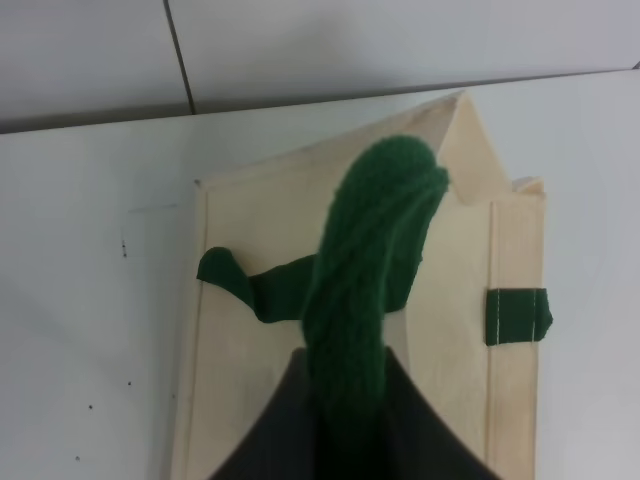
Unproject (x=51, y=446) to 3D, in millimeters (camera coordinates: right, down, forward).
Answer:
(-199, 147, 444)

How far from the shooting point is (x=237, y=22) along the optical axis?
0.46 metres

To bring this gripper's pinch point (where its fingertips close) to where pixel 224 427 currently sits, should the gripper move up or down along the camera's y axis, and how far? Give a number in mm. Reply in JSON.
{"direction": "down", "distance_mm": 101}

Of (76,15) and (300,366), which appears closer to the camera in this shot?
(300,366)

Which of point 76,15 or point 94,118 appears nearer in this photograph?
point 76,15

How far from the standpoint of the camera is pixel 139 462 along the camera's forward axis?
446 millimetres

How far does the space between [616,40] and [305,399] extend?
21.21 inches

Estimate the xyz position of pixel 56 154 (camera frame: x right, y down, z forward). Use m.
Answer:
(-0.219, -0.073, 0.497)

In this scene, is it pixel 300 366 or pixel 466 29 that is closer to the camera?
pixel 300 366

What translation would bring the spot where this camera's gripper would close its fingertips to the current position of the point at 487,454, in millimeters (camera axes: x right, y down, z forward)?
(111, 118, 307)

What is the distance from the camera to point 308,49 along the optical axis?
1.624ft

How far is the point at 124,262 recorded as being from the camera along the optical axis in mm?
480

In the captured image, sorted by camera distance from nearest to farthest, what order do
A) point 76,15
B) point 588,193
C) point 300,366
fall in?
point 300,366
point 76,15
point 588,193

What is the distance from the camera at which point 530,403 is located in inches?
18.09

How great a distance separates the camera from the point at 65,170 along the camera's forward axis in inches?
19.47

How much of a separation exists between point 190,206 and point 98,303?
0.10 meters

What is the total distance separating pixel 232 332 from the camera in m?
0.45

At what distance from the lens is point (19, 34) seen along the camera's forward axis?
0.44m

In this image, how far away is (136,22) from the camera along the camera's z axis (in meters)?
0.44

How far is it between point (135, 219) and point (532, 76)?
1.243 ft

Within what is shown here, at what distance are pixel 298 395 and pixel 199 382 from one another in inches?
14.69

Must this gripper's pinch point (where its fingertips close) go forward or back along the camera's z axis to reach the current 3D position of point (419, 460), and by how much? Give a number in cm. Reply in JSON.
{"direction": "back", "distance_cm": 4.2}

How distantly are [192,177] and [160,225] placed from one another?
0.05m

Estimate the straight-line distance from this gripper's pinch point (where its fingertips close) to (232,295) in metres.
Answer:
0.35

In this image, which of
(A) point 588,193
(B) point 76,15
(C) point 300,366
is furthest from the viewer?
(A) point 588,193

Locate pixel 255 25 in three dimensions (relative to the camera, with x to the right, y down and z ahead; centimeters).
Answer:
(-5.3, -16.5, 46.1)

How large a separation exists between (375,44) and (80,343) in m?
0.33
